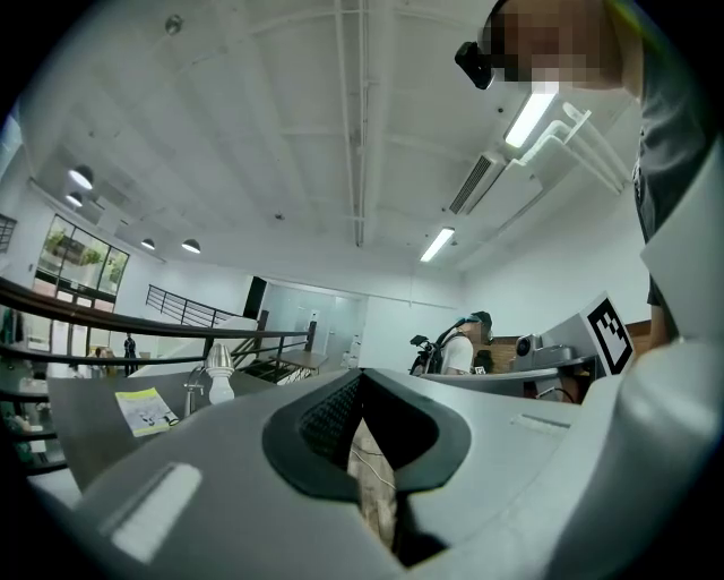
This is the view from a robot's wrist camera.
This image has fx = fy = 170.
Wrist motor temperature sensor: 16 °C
Operator: What distance is the spot at x=363, y=289 from the camera at in metres? No need to be exact.
Robot: 4.2
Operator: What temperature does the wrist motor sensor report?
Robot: The wrist motor sensor reports a temperature of 16 °C.
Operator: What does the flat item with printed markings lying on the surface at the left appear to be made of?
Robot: Paper or thin card
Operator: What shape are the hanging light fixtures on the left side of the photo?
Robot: The hanging light fixtures are dome-shaped.
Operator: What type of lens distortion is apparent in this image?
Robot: Strong wide-angle, fisheye distortion
Operator: Find the depth of the spot at x=221, y=292. (in metres) No need to be exact.
Robot: 4.3
Operator: Which of the two, the lamp near x=215, y=375 or the spot at x=371, y=280, is further from the camera?
Robot: spot at x=371, y=280
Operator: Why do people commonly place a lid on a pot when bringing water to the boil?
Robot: A lid retains heat, so the water boils more quickly.
Operator: Is it the spot at x=429, y=133 or the spot at x=509, y=312 that's closer to the camera?
Robot: spot at x=429, y=133
